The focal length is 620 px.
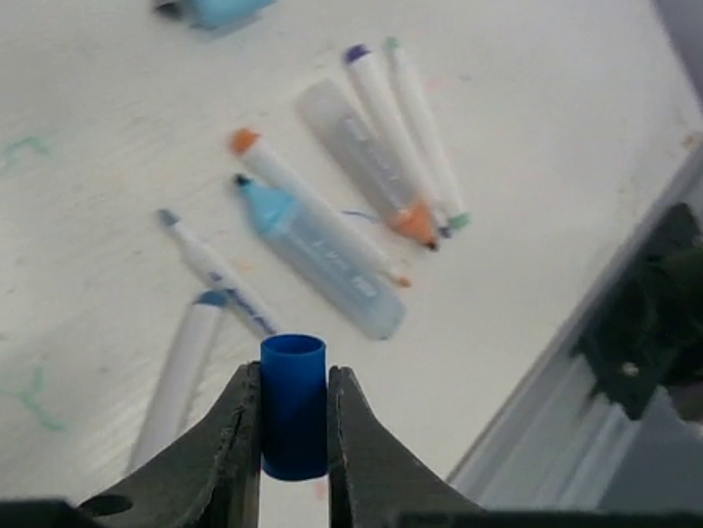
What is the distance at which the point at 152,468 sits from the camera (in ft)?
0.28

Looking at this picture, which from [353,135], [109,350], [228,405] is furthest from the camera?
[353,135]

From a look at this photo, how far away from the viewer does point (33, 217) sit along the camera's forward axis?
0.22m

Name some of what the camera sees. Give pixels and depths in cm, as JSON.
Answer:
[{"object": "pens", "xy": [373, 157], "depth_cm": 30.4}, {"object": "dark blue cap", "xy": [293, 402], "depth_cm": 13.1}]

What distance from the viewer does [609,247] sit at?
0.44 m

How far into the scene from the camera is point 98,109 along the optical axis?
0.791 ft

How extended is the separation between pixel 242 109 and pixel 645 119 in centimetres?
38.2

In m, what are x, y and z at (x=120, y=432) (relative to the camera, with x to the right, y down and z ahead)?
(-0.084, 0.061, 0.221)

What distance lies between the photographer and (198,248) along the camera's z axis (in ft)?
0.81

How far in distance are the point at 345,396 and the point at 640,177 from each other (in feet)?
1.47

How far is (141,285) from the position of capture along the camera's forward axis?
23.7 cm

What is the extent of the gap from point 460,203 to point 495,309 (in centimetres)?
6.6

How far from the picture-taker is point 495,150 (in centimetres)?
38.7

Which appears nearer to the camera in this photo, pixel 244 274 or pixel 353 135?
pixel 244 274

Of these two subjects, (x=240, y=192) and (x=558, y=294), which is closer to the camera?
(x=240, y=192)

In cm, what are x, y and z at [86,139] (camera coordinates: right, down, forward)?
(-10.3, -4.8, 23.6)

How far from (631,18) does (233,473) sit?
0.58 metres

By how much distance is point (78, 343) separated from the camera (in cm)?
21.9
